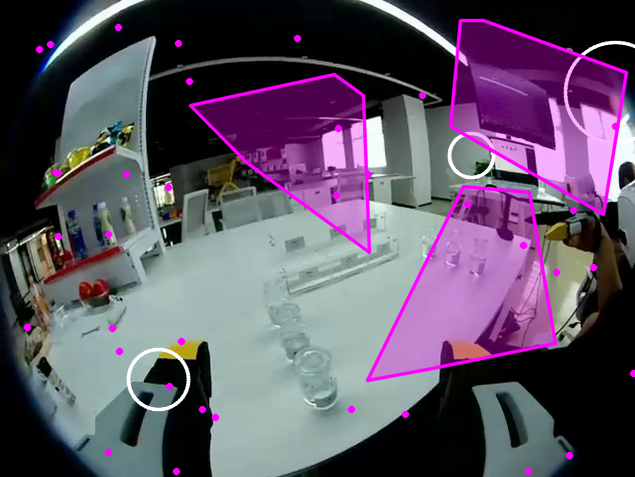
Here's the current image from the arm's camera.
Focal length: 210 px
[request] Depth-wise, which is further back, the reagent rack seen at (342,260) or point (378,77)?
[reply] Point (378,77)
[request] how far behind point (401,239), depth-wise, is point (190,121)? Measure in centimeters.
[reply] 264.7 centimeters
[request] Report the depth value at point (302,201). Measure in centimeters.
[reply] 270.6 centimeters
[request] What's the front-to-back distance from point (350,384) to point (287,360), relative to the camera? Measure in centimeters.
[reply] 5.2 centimeters
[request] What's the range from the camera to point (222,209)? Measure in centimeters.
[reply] 117.7 centimeters
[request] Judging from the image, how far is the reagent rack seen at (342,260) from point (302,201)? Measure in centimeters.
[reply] 228.7 centimeters
